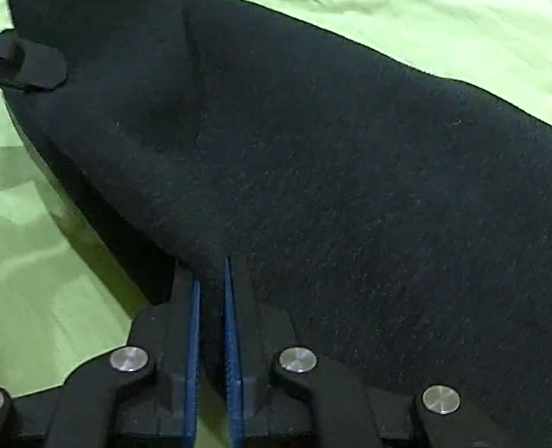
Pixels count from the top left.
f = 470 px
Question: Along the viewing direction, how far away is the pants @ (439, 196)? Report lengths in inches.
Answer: 5.7in

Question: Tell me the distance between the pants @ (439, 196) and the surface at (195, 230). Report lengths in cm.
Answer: 7.7cm

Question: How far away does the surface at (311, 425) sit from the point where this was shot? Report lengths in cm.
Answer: 7.0cm

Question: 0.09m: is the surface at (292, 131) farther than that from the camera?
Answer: yes

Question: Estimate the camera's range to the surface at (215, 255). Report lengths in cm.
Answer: 13.2cm

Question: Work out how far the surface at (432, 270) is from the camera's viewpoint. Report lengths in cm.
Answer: 13.3cm

